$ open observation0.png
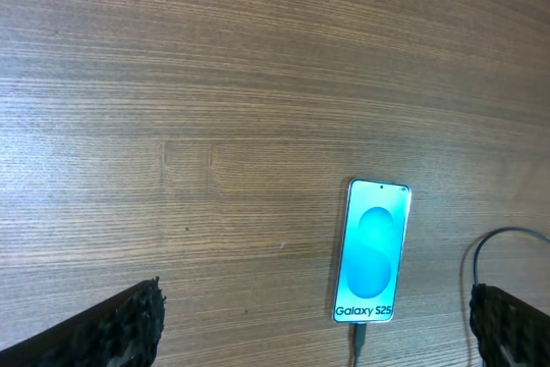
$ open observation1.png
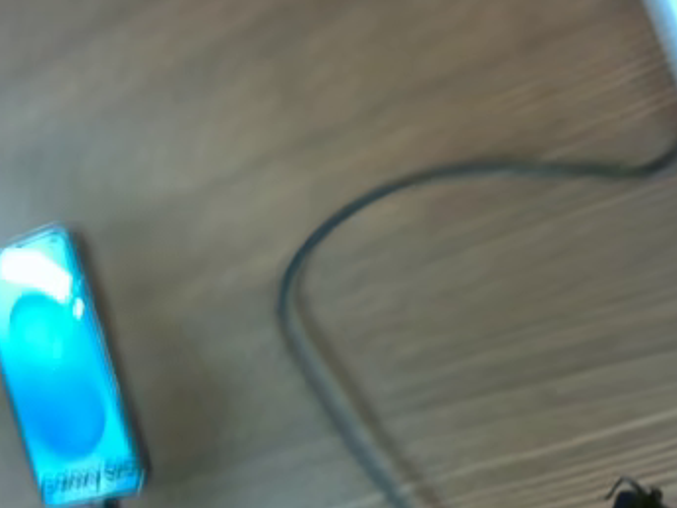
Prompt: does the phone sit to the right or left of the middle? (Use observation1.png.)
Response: Left.

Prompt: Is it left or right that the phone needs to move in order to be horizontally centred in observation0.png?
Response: Left.

